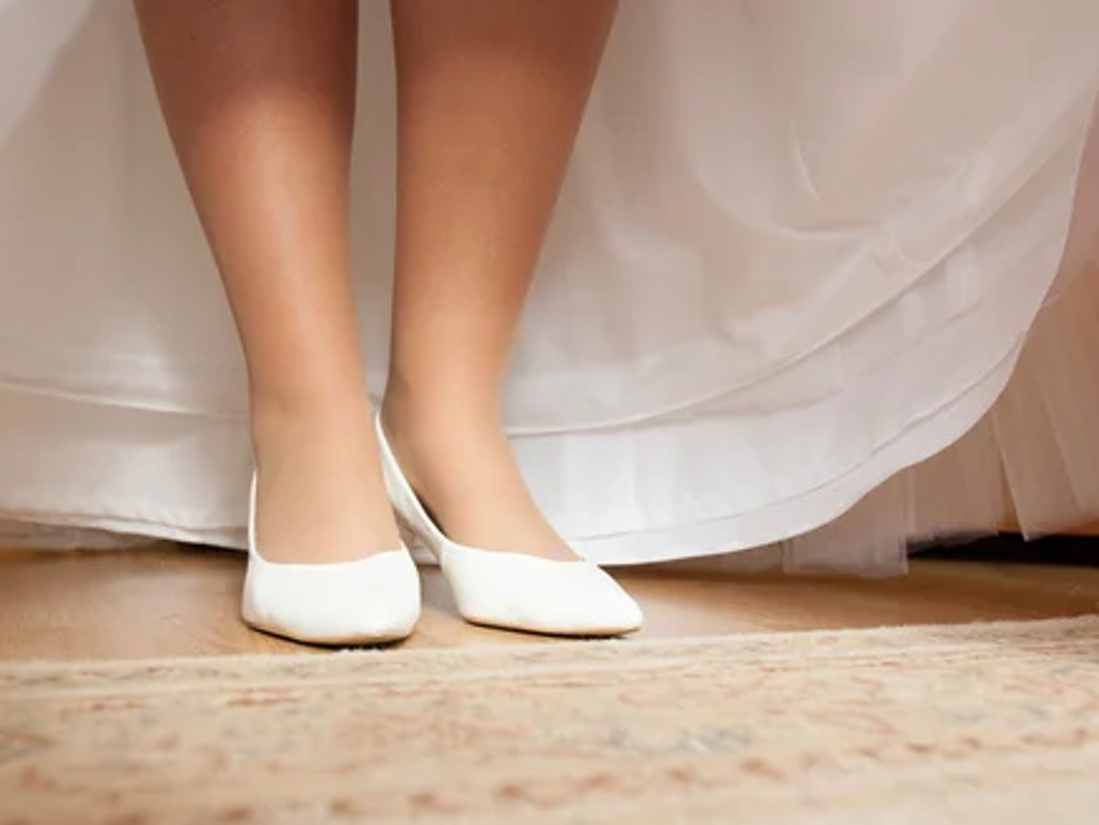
<question>How far from the camera would you say the white wedding shoe seen at (515, 578) is (mm)? Tell me briefly.</question>
<answer>Maybe 1030 mm.</answer>
